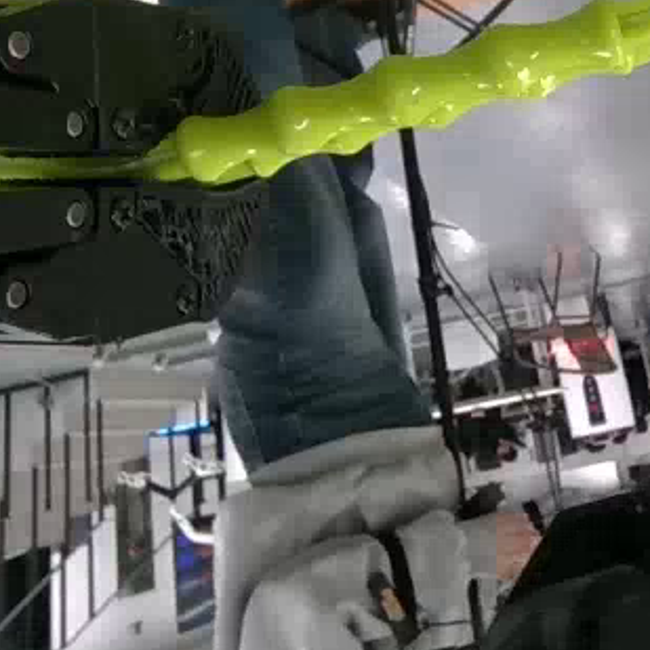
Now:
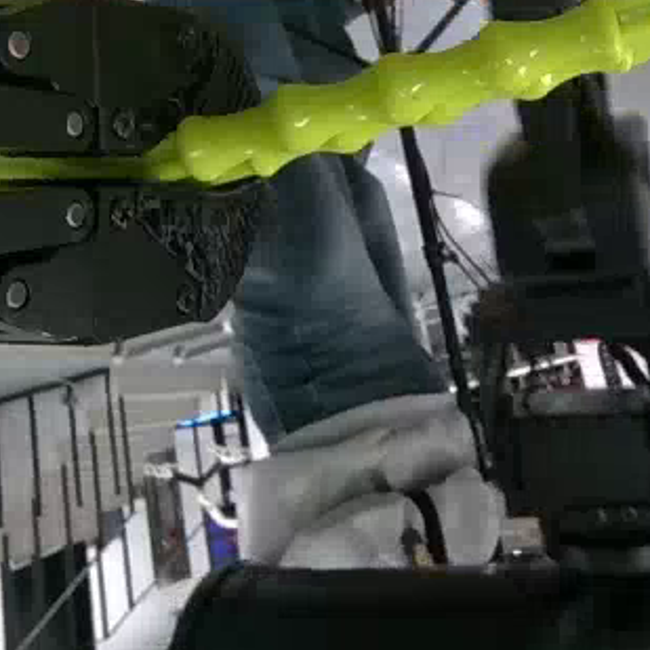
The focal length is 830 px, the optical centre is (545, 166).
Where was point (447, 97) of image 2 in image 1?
moved
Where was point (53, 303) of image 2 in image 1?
on the gripper
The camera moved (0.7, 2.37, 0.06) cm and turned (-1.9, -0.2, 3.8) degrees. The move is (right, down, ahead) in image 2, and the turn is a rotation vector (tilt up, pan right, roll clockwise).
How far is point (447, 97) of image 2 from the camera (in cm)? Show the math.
Same point in image 1: it moved, so can't triangulate
Depth by eye ≈ 16.4 cm
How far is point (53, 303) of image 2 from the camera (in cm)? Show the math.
Same point in image 1: it moves with the camera, so can't triangulate
Depth by eye ≈ 13.7 cm
